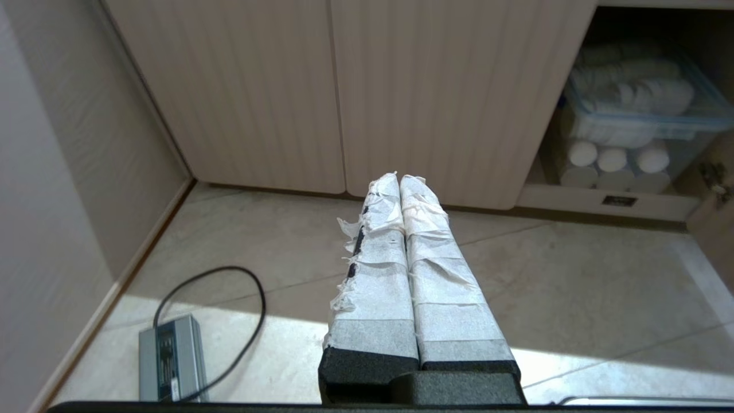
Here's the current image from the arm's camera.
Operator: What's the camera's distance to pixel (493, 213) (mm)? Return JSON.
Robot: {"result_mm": 988}
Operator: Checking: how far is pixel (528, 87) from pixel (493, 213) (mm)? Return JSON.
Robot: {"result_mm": 390}
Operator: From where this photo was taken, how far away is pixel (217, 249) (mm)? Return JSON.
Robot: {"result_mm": 936}
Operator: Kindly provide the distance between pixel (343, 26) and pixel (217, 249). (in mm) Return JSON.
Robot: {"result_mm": 604}
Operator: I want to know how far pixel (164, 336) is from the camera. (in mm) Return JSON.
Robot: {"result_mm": 724}
